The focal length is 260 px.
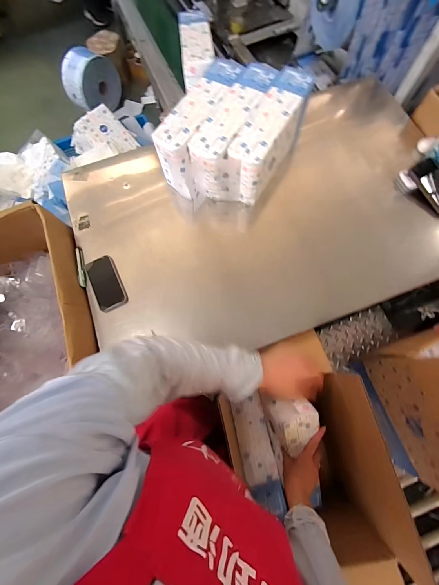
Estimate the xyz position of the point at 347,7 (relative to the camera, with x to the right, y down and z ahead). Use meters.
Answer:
(0.614, -1.375, 1.234)

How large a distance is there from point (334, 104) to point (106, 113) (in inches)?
43.79

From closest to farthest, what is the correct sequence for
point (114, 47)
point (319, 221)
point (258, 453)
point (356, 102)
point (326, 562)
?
point (326, 562)
point (258, 453)
point (319, 221)
point (356, 102)
point (114, 47)

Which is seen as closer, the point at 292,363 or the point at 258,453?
the point at 292,363

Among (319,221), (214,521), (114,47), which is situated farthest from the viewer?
(114,47)

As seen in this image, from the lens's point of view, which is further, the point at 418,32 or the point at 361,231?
the point at 418,32

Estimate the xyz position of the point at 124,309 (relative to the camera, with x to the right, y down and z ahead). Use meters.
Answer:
(-0.242, 0.042, 0.652)

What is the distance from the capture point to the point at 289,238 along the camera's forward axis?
798 millimetres

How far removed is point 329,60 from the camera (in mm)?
1591

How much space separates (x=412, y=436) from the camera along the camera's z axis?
2.206ft

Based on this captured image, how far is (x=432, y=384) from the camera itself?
1.818ft

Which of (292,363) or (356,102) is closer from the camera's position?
(292,363)

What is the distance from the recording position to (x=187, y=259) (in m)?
0.737

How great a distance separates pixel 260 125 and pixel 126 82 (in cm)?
186.0

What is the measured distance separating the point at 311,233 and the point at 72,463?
0.777 meters

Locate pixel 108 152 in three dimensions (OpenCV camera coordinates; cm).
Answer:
(-46.6, -58.8, 107.5)

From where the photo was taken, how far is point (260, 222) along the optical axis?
0.826 metres

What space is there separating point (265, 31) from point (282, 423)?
2.388 m

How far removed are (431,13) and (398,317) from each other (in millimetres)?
1232

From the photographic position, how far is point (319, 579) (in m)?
0.350

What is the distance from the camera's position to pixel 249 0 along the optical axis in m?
1.813

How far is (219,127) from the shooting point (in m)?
0.620

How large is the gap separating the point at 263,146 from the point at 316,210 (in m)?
0.268
